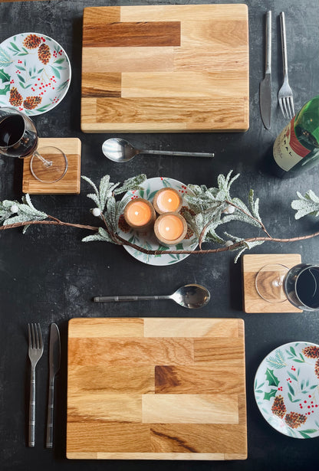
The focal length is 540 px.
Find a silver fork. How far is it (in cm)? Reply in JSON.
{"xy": [34, 361], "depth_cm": 93.2}
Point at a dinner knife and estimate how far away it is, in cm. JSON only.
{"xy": [52, 377], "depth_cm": 92.1}
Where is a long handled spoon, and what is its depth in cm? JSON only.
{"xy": [179, 296], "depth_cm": 93.7}
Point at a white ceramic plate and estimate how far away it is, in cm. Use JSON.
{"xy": [150, 237], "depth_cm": 93.0}
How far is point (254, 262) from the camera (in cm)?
92.8
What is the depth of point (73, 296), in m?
0.951
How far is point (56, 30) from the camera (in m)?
0.999
